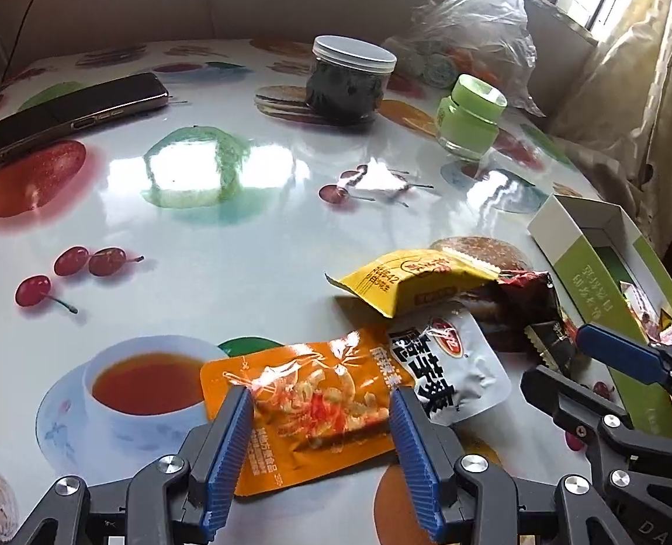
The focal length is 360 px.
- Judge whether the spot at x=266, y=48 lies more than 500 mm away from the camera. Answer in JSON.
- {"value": false}
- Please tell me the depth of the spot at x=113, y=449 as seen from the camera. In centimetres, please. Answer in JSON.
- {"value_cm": 9.8}
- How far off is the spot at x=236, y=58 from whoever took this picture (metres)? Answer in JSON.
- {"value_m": 0.343}
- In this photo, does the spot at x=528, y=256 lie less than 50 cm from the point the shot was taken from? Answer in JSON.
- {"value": true}
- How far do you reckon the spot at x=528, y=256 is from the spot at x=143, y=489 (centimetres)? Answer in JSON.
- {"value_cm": 25.3}
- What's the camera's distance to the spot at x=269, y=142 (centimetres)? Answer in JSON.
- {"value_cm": 23.4}
